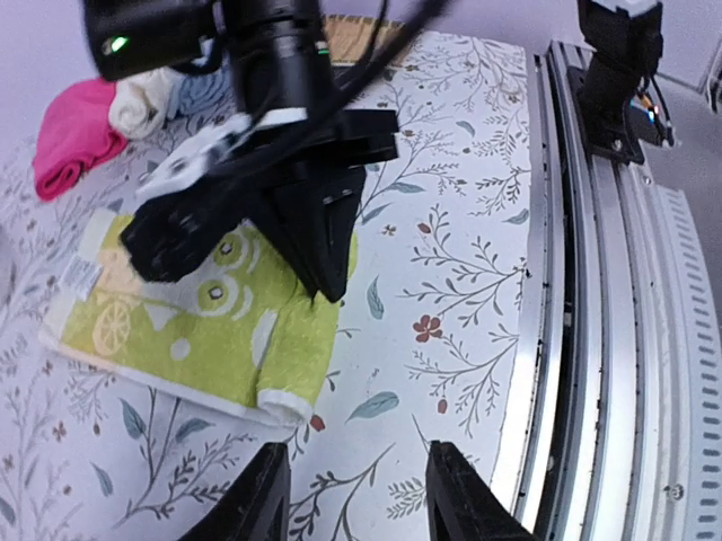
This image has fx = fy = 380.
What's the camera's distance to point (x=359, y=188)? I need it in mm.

220 mm

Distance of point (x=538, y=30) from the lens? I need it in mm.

495 mm

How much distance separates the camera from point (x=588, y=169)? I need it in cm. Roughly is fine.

31 cm

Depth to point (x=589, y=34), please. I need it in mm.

290 mm

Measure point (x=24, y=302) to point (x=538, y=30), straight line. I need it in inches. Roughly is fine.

30 in

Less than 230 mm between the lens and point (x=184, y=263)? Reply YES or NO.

YES

